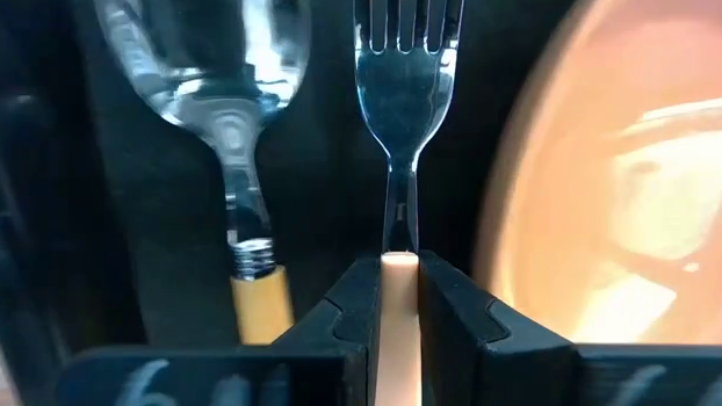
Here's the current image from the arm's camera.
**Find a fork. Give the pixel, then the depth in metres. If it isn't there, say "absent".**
399,166, 0.101 meters

